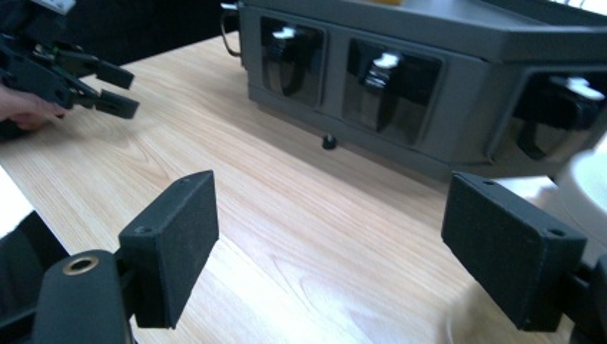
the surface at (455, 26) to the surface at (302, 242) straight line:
149 millimetres
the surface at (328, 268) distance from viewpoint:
177 millimetres
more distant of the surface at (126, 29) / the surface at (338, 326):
The surface at (126, 29)
